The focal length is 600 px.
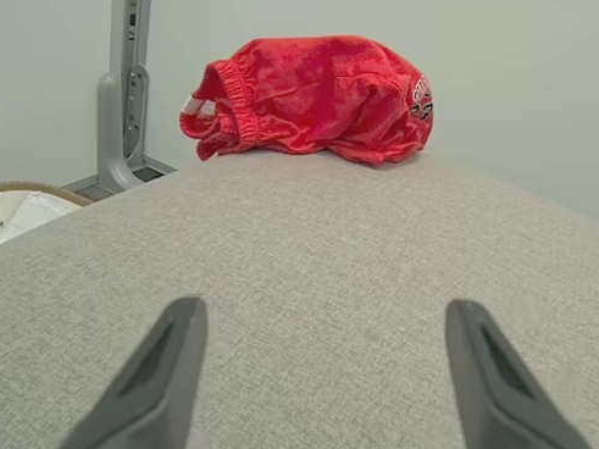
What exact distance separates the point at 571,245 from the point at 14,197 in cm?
68.5

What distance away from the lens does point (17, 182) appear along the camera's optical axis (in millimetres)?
872

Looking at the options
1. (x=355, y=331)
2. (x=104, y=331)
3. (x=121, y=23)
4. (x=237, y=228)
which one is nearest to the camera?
(x=104, y=331)

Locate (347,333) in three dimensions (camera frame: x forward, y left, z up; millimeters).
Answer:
(303, -25, -57)

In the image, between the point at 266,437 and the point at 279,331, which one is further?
the point at 279,331

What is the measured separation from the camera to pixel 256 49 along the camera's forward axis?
1.702 feet

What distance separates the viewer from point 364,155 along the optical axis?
516 mm

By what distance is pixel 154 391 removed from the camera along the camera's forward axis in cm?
8.2

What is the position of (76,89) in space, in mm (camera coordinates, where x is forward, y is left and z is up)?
(916, 334, 201)

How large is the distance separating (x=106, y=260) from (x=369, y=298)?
0.485 feet

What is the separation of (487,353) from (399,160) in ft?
1.547

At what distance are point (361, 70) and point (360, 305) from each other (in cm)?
24.1

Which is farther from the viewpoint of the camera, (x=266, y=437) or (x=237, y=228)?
(x=237, y=228)

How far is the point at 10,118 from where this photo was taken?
833mm

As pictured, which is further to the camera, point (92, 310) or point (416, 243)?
point (416, 243)

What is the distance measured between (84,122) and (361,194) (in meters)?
0.638

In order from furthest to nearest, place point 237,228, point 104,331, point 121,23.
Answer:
point 121,23 > point 237,228 > point 104,331

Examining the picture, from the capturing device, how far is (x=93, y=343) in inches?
10.81

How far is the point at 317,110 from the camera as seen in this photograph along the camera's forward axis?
0.524 m

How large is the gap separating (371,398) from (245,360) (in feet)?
0.203

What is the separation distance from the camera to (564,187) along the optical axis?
0.810 meters

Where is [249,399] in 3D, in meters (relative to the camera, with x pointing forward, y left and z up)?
(0.259, 0.022, -0.078)

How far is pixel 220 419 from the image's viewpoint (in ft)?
0.816
